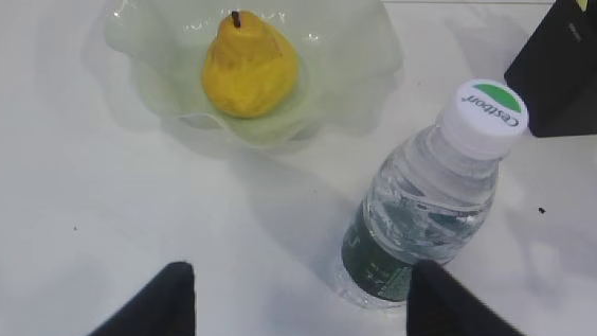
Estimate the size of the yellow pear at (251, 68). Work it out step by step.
True size ≈ 7.1 cm
Edge pixels: (228, 115), (272, 26)
Size in pixels = √((272 - 228)² + (115 - 26)²) = 99 px
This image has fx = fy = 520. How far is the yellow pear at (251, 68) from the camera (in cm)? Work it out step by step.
Depth = focal length × true size / size in pixels = 520 × 7.1 / 99 = 37.3 cm
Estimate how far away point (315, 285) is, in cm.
34.4
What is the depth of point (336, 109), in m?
0.407
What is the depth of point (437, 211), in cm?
24.4
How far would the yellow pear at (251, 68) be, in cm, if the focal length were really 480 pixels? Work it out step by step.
Depth = focal length × true size / size in pixels = 480 × 7.1 / 99 = 34.4 cm
